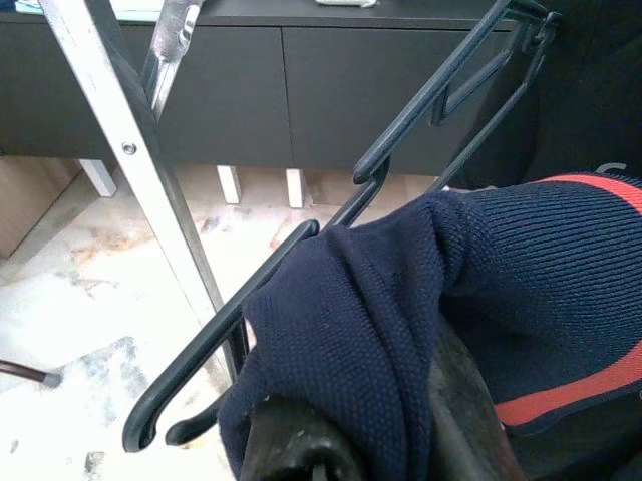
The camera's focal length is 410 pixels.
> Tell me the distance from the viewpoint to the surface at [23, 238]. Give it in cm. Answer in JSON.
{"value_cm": 109.6}
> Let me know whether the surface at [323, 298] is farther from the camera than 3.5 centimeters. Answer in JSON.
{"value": true}
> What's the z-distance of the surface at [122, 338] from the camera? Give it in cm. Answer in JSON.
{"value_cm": 89.1}
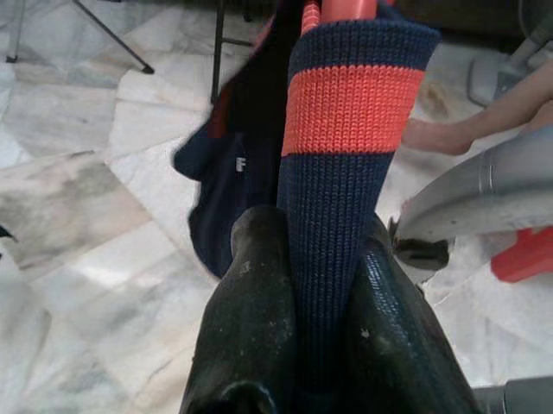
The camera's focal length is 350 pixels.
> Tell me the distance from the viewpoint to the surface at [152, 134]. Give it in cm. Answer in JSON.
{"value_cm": 100.5}
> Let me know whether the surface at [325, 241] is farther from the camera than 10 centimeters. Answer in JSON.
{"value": false}
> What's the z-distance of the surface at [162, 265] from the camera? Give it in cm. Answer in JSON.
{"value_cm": 83.8}
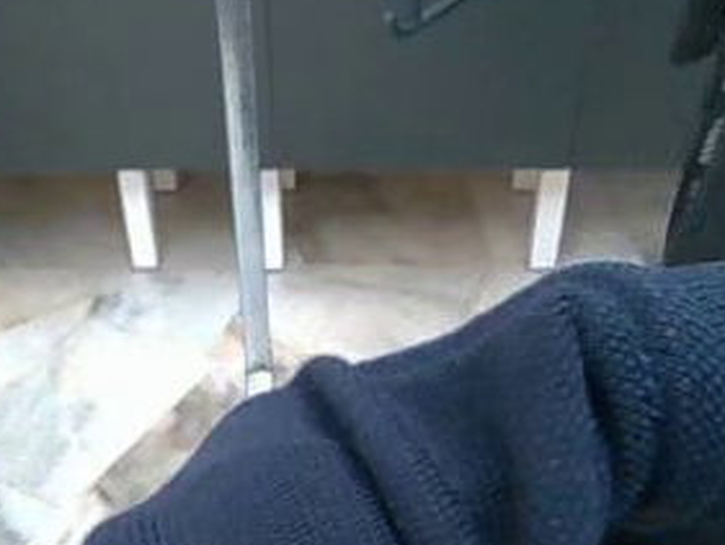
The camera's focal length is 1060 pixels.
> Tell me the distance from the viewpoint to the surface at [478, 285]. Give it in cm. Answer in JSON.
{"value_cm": 153.2}
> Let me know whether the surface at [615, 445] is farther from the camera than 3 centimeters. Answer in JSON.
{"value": true}
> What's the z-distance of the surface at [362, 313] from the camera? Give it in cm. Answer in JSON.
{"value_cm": 147.7}
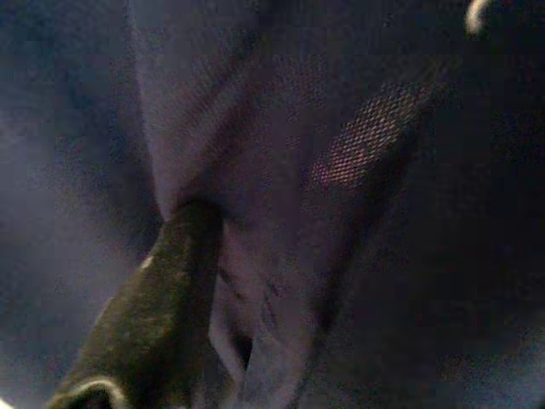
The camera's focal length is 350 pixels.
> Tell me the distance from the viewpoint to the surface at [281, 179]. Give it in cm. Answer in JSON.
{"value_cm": 7.9}
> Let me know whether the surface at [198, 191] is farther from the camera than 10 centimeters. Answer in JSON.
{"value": false}
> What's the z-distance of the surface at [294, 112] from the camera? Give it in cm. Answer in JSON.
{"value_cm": 6.6}
